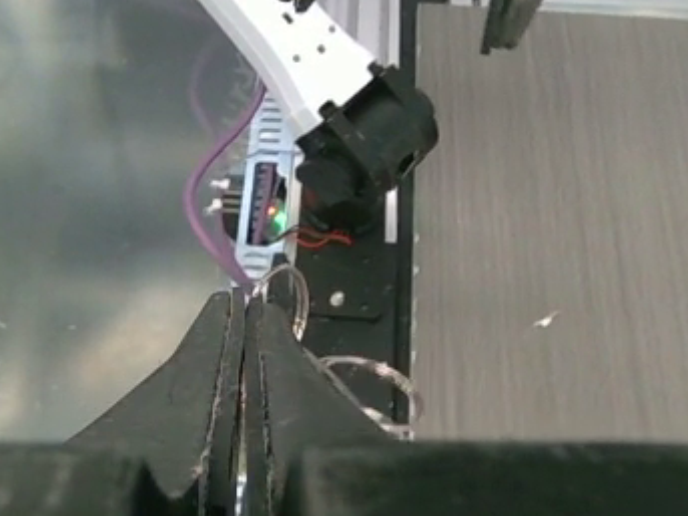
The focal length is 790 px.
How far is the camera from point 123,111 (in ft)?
2.229

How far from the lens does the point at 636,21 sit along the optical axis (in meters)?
0.756

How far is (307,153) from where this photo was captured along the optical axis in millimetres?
544

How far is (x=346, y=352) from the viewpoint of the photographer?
594mm

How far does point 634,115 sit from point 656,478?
0.724 m

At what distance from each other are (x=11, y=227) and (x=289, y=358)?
0.578 meters

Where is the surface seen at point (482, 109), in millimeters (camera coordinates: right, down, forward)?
(120, -131, 703)

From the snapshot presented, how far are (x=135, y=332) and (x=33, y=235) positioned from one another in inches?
4.88

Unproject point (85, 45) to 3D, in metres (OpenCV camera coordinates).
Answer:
(-0.244, -0.200, 0.710)

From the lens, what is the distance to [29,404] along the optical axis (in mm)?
558

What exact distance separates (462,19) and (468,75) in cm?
6.8

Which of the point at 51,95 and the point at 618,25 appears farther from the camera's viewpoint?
the point at 618,25

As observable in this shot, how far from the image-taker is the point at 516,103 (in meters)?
0.708

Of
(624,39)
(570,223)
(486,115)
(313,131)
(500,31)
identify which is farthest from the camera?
(624,39)

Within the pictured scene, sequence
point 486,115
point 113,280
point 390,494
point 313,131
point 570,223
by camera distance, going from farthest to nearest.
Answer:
point 486,115 > point 570,223 > point 113,280 > point 313,131 > point 390,494

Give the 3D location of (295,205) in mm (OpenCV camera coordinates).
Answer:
(-41, -43, 646)

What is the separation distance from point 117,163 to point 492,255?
0.320m

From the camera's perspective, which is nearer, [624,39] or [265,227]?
[265,227]

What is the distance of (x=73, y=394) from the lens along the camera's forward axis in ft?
1.850

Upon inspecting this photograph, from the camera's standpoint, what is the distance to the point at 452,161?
67.6 centimetres

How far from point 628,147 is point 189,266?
385mm

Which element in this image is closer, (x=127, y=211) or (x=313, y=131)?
(x=313, y=131)

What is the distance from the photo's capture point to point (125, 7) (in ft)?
2.408
